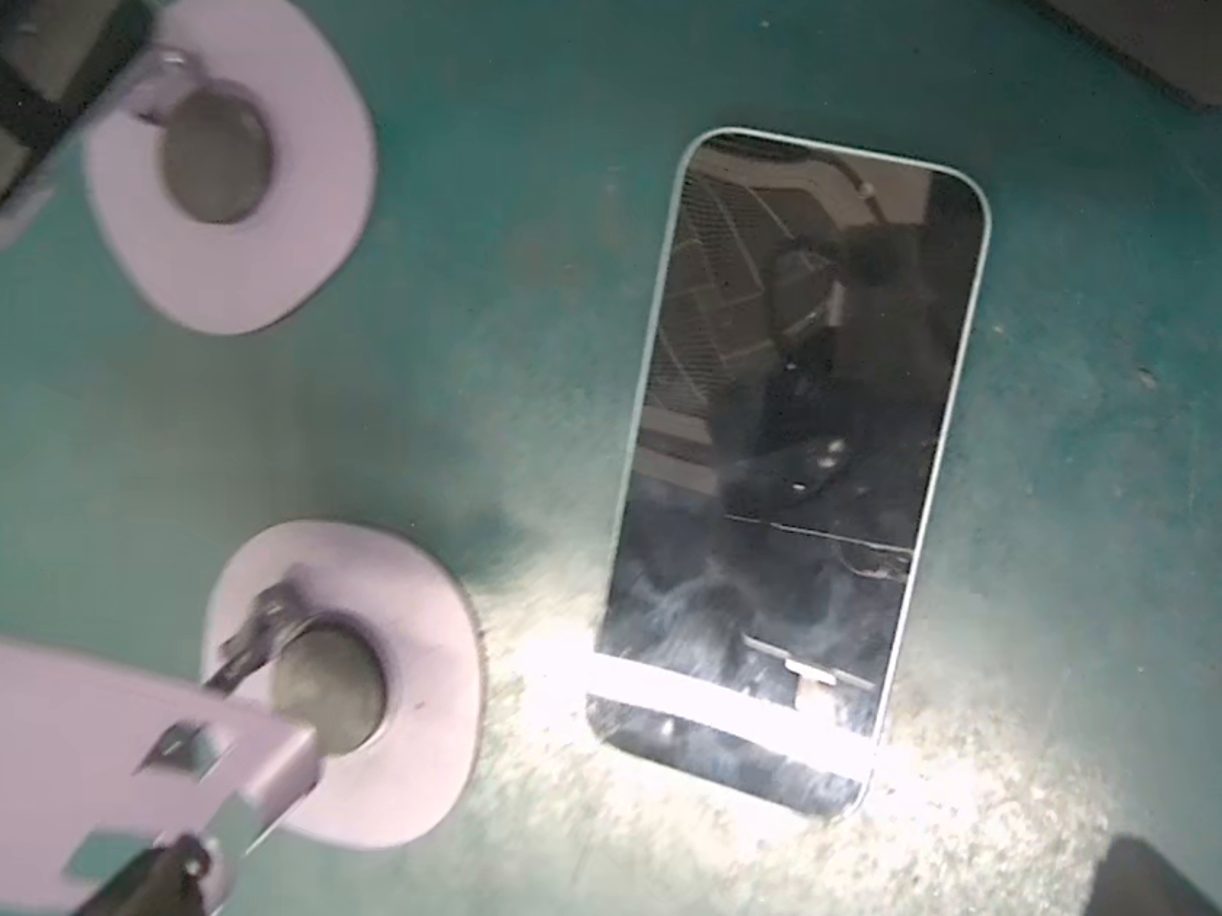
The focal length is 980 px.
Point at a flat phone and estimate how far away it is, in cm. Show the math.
Location: (794, 468)
Edges: (718, 784), (846, 147)
Size in pixels = sqrt((846 - 718)^2 + (784 - 147)^2) = 650 px
True size ≈ 14.7 cm
Depth = focal length * true size / size in pixels = 980 * 14.7 / 650 = 22.2 cm
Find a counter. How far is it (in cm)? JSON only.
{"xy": [983, 861], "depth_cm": 23.5}
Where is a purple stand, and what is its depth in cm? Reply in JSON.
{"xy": [0, 762], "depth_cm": 17.8}
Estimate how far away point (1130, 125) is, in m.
0.219
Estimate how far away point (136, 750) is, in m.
0.192
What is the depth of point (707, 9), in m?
0.238
